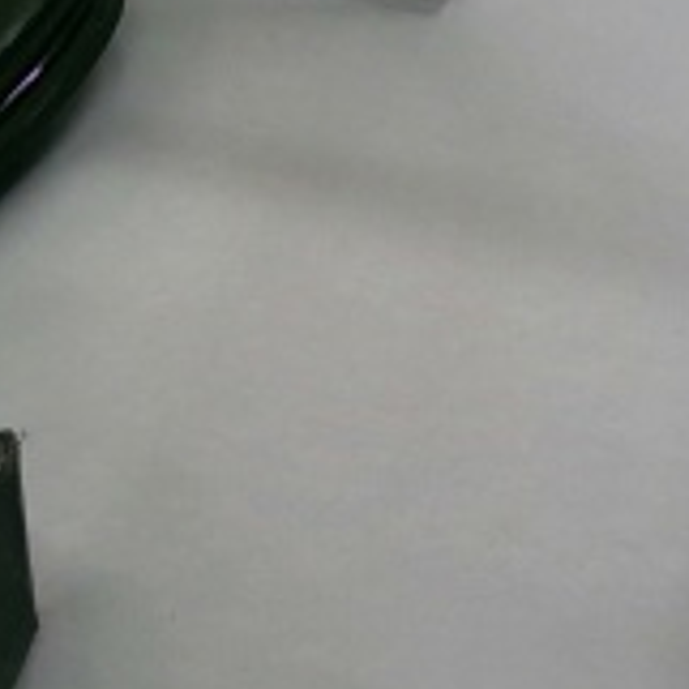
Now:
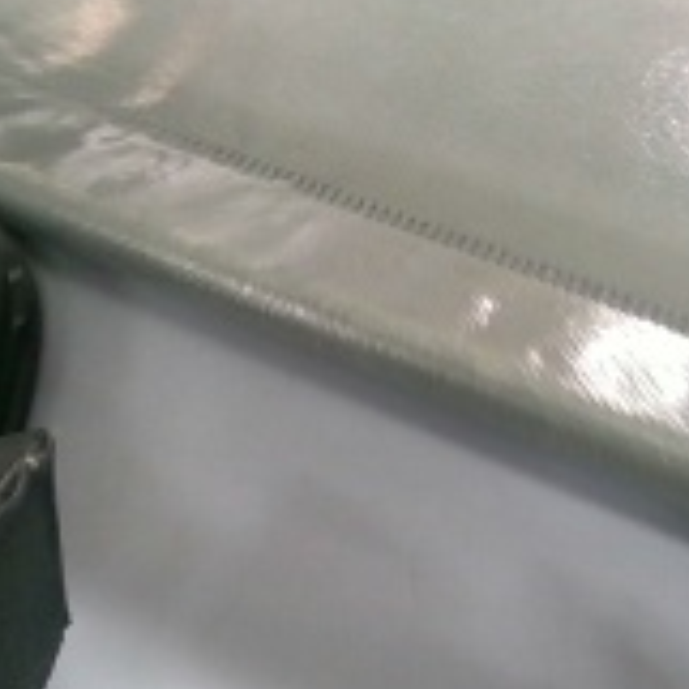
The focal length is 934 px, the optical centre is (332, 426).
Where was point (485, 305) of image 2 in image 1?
out of view
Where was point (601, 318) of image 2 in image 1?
out of view
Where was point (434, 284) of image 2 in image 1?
out of view
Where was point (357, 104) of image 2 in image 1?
out of view
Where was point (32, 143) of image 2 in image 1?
out of view
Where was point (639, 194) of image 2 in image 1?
out of view
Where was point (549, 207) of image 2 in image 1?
out of view
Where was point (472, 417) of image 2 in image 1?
out of view
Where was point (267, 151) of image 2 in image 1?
out of view
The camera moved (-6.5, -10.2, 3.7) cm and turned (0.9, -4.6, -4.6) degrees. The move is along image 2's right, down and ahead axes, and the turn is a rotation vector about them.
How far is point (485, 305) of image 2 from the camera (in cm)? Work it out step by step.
In image 1: out of view, so can't triangulate
Depth by eye ≈ 14.5 cm
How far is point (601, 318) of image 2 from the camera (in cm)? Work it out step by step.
In image 1: out of view, so can't triangulate
Depth by eye ≈ 14.4 cm
